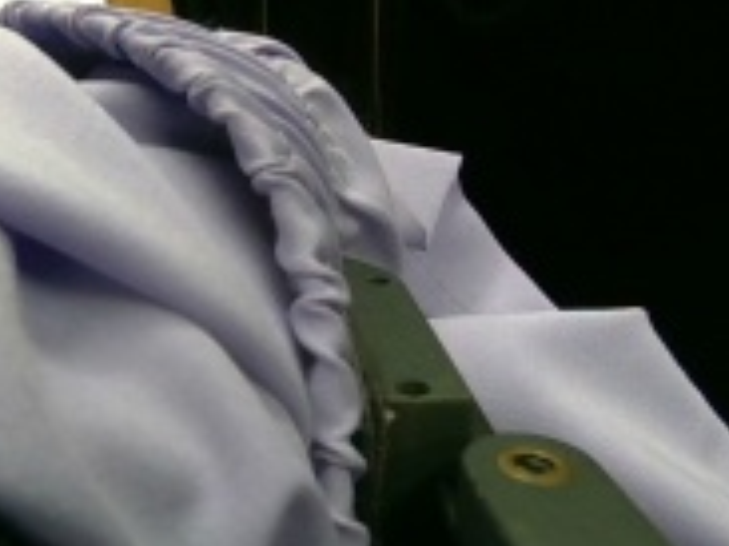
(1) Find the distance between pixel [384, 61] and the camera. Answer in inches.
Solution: Along the camera's viewing axis, pixel [384, 61] is 63.9 inches out.
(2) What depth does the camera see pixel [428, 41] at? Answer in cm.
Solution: From the lens, pixel [428, 41] is about 167.3 centimetres away.
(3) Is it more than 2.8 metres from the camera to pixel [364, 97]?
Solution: no
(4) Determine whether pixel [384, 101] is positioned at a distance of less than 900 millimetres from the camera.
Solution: no
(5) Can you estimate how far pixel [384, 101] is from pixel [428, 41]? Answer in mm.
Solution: The distance from pixel [428, 41] to pixel [384, 101] is 141 millimetres.
